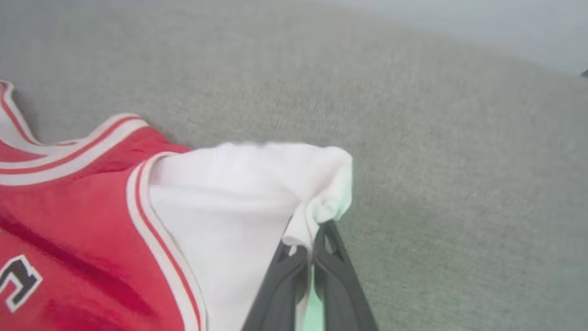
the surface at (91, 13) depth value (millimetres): 264
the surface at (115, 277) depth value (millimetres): 146
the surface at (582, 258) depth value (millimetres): 174
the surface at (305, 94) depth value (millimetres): 217
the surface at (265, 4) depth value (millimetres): 258
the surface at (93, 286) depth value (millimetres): 143
